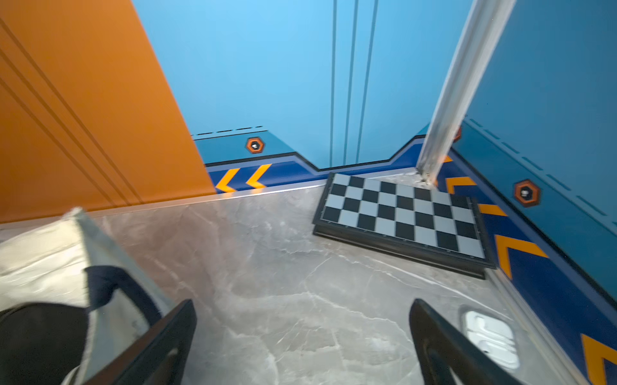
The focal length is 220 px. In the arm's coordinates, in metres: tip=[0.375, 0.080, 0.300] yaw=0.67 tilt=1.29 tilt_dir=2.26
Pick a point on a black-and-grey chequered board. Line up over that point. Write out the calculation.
Black-and-grey chequered board: pixel (427, 217)
Going straight down, the gripper lands: below the image
Error right in the image ≈ 0.227 m
Error up in the image ≈ 0.248 m
Image right, in the arm's axes = (cos(yaw), sin(yaw)) = (cos(0.67), sin(0.67)) = (0.784, 0.621)
Image up, in the arm's axes = (-sin(yaw), cos(yaw)) = (-0.621, 0.784)
Move = error right * image right + error up * image up = 0.227 * (0.784, 0.621) + 0.248 * (-0.621, 0.784) = (0.024, 0.335) m
New position = tip + move = (0.375, 0.080) + (0.024, 0.335) = (0.399, 0.415) m
Distance to move = sqrt(0.024^2 + 0.335^2) = 0.336 m
Lined up before moving (within 0.02 m)? 0.336 >= 0.02, so no
